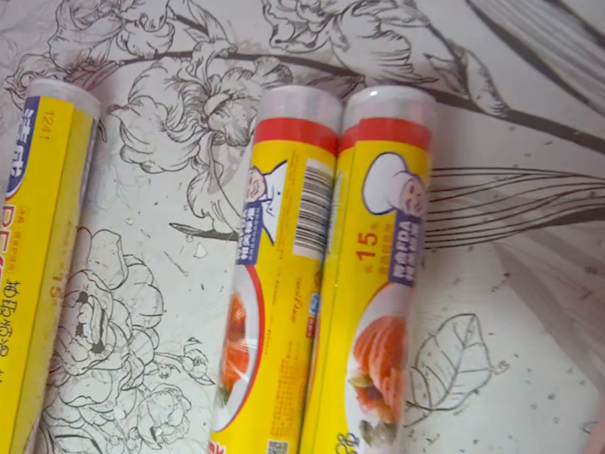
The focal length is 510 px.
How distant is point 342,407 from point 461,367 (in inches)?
2.47

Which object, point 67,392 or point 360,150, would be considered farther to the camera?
point 67,392

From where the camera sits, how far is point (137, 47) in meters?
0.302

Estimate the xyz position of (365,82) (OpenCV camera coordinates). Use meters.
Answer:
(0.029, -0.066, 0.266)

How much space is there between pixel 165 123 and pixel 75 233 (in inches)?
3.03

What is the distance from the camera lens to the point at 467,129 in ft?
0.821

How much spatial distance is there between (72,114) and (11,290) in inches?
3.64

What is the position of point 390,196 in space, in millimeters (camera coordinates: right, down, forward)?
(33, -11, 210)

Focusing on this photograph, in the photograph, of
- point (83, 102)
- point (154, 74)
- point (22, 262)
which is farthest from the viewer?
point (154, 74)

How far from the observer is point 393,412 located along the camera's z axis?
19.9 centimetres

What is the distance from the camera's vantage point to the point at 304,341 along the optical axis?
21.4 cm

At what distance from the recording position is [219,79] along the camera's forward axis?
0.285 meters

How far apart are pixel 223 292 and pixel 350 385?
0.293 ft

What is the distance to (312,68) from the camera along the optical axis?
0.274 metres

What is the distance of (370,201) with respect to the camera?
21.1cm

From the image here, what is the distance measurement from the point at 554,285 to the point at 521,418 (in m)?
0.053

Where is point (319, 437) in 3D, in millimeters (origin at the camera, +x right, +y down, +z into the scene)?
(6, 77, 196)

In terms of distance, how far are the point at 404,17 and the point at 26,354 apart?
0.248 meters

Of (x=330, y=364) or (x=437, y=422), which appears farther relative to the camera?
(x=437, y=422)

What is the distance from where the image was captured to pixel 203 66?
0.947 feet

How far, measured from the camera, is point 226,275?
25.9 centimetres

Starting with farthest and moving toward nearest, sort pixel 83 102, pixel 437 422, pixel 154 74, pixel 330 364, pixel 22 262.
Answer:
pixel 154 74
pixel 83 102
pixel 22 262
pixel 437 422
pixel 330 364

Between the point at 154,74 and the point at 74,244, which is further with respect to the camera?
the point at 154,74
